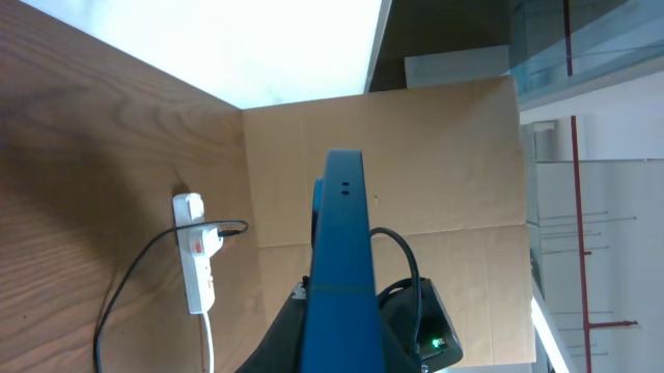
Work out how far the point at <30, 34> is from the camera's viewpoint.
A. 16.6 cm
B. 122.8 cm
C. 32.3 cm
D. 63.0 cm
C.
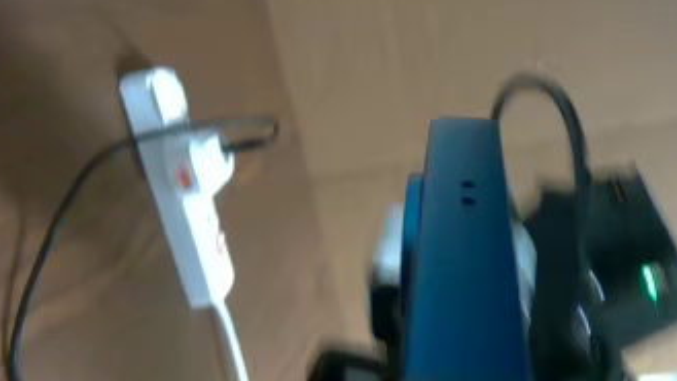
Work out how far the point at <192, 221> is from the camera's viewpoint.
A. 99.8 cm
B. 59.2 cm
B.
